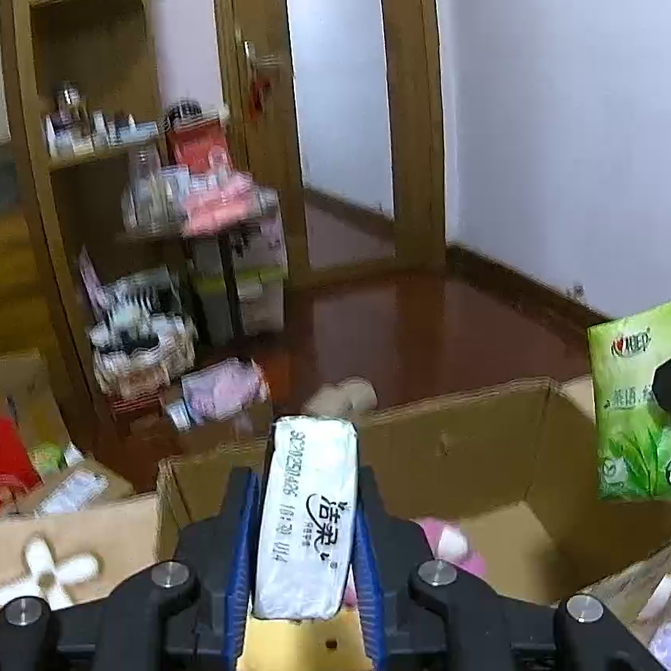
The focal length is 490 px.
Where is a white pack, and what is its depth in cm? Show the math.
Position in the image: (306, 513)
Endpoints: (261, 515), (355, 523)
Size in the image = sqrt((355 - 261)**2 + (523 - 515)**2) = 94 px
Actual size ~ 1.9 cm
Distance from the camera = focal length * actual size / size in the image = 490 * 1.9 / 94 = 9.9 cm
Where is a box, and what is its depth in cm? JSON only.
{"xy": [482, 450], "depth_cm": 29.4}
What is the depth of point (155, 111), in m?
1.22
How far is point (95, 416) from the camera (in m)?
1.24
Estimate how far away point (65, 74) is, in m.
1.08
